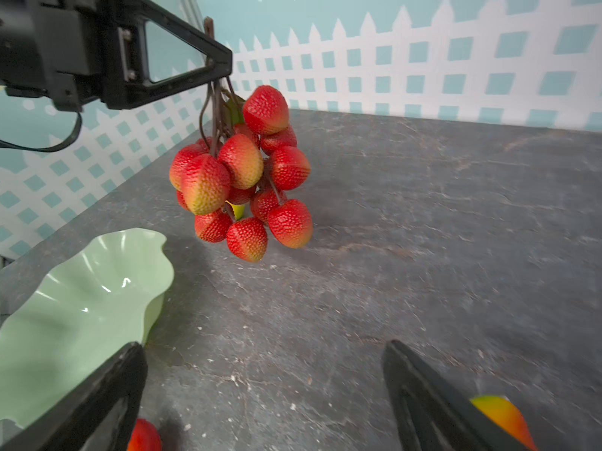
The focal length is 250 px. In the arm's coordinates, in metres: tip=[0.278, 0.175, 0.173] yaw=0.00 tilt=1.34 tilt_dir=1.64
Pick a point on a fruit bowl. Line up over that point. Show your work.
Fruit bowl: pixel (92, 307)
Where the gripper would land: (321, 449)
Gap right in the image: about -0.300 m
Gap up in the image: about 0.161 m
Image right, in the arm's axes = (cos(yaw), sin(yaw)) = (cos(0.00), sin(0.00)) = (1.000, 0.000)
Image up, in the arm's axes = (-sin(yaw), cos(yaw)) = (0.000, 1.000)
Move = gap right * image right + gap up * image up = -0.300 * (1.000, 0.000) + 0.161 * (0.000, 1.000) = (-0.300, 0.161) m
New position = tip + move = (0.278, 0.175) + (-0.300, 0.161) = (-0.022, 0.336) m
Length of the move = sqrt((-0.300)^2 + 0.161^2) = 0.340 m
Lined up to begin with (within 0.02 m)? 0.340 >= 0.02, so no
